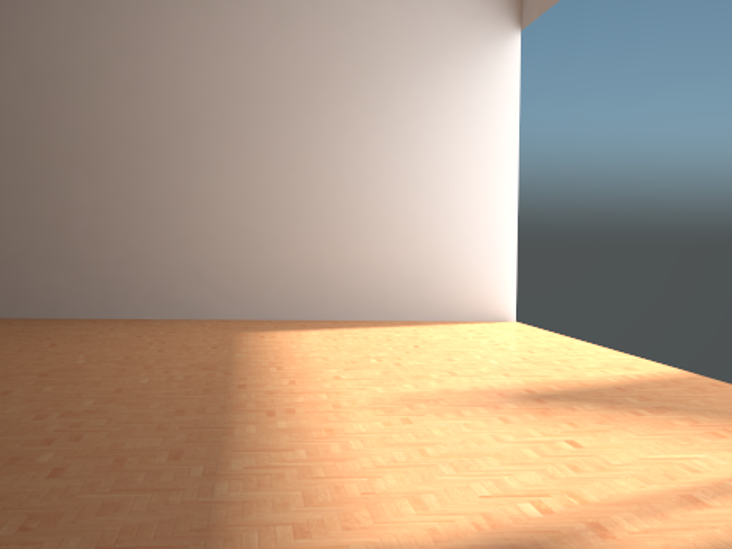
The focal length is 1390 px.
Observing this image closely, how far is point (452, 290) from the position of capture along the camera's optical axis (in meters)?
16.3

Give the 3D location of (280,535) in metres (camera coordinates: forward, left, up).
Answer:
(4.16, 0.25, -0.77)

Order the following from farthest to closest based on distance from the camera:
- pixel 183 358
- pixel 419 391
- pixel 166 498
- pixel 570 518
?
pixel 183 358 > pixel 419 391 > pixel 166 498 > pixel 570 518

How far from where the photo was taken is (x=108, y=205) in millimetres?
15962

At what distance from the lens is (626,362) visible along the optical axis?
1059 cm

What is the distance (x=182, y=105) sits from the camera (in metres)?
16.0

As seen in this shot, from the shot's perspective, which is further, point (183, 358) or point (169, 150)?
point (169, 150)

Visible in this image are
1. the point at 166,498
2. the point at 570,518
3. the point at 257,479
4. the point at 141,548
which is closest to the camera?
the point at 141,548

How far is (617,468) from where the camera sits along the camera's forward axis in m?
5.40

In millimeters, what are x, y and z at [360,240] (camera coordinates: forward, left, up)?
(16198, 54, 401)

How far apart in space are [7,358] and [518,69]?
26.0ft

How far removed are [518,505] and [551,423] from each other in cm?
224

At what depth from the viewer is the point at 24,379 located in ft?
29.2

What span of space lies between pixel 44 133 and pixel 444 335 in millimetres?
5334

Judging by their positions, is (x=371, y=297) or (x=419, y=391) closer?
(x=419, y=391)

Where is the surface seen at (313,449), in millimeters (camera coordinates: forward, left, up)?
(5912, 214, -734)

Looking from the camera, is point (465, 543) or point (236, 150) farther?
point (236, 150)

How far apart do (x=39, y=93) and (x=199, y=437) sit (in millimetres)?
10374

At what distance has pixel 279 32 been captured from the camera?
1607cm

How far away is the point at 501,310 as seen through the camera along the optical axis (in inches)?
644

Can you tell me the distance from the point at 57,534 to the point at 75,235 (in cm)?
1203

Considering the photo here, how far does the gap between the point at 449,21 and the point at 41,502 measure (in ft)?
40.3

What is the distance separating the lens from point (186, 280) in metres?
16.1
